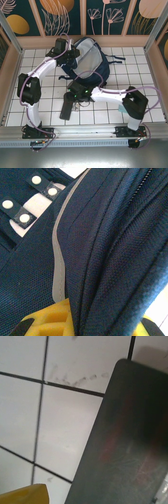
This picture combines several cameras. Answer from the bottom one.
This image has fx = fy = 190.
What's the left-right separation from the fingertips to the pencil case near (138, 460) in inches? Answer: right by 0.8
Along the tool's pointing axis, how far past the tip is the pencil case near (138, 460) in inches? Answer: 2.1
